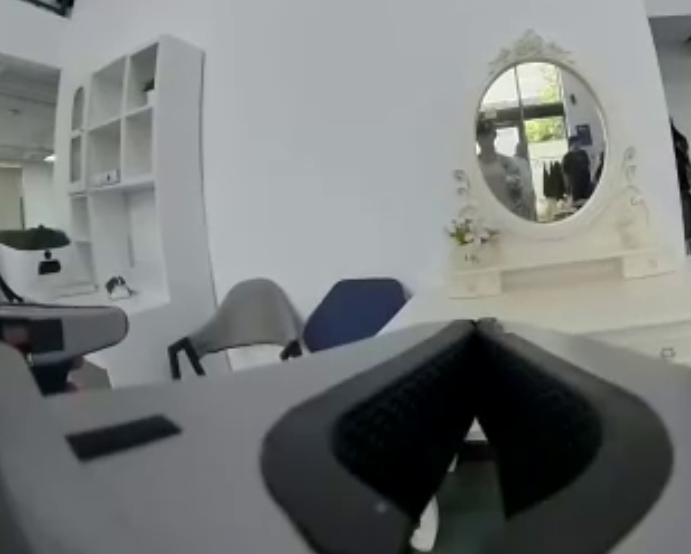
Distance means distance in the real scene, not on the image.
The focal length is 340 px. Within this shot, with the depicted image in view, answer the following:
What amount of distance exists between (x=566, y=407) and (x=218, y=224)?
5.554ft

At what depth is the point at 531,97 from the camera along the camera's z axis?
878 millimetres

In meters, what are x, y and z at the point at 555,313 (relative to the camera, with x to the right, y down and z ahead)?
(0.498, 0.121, 0.748)

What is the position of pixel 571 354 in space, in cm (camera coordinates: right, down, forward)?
(5.6, 2.4, 7.9)

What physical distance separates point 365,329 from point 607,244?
2.811 feet

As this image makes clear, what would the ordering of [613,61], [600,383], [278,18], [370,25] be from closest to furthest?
[600,383], [613,61], [370,25], [278,18]

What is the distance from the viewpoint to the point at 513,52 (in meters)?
0.818

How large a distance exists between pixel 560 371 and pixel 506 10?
1275 mm

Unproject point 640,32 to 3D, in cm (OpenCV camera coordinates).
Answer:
(95.5, -78.1, 61.9)

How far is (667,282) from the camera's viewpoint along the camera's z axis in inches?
26.28

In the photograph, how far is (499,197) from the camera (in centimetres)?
101.7

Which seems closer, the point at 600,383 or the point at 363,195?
the point at 600,383

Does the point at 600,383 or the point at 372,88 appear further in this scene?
the point at 372,88

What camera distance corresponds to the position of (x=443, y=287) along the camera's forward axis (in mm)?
1176

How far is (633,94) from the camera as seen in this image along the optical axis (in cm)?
70.4

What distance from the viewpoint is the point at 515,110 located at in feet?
3.005

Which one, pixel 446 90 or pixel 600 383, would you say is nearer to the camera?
pixel 600 383

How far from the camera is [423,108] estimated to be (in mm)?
1054

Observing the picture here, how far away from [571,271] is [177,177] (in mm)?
1604

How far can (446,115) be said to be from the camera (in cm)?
102.6

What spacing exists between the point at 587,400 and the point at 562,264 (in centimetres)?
105.8

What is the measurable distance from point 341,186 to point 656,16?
9.798ft

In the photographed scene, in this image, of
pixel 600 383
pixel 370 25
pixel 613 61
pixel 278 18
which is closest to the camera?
pixel 600 383
